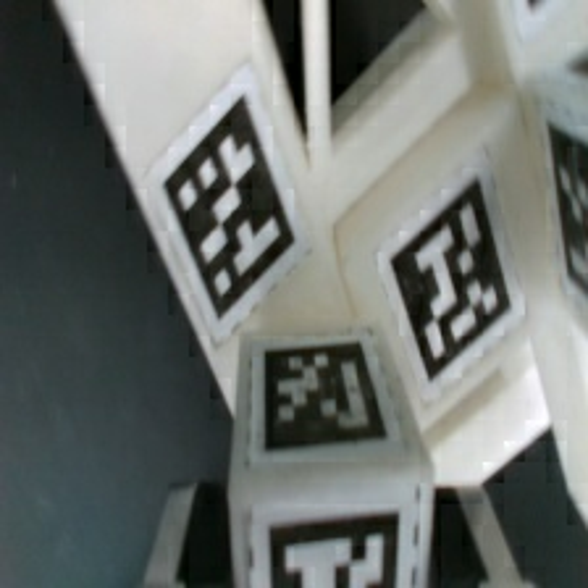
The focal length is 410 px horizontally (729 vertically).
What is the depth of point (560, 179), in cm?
7.9
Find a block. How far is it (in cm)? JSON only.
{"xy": [332, 484], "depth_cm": 6.1}
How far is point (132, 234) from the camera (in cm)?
19.2
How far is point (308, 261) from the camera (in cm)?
8.9
